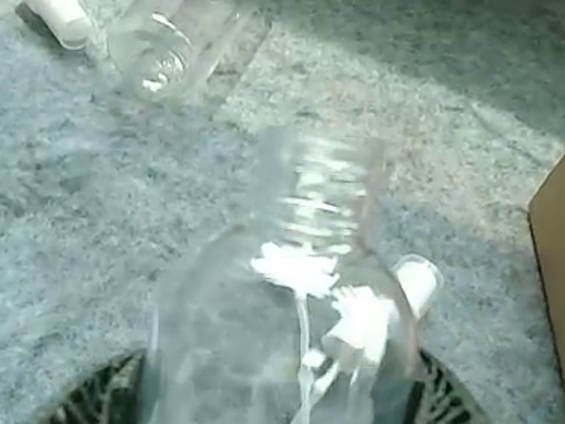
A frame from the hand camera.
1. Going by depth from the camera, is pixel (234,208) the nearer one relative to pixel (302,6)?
Yes.
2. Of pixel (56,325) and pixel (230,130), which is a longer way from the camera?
Pixel (230,130).
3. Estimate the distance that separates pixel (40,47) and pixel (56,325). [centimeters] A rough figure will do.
About 13 cm.
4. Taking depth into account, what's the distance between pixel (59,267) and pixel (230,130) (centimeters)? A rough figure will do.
About 9 cm.
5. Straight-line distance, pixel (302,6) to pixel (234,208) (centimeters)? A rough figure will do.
About 13 cm.
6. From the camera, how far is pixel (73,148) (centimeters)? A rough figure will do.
About 26 cm.
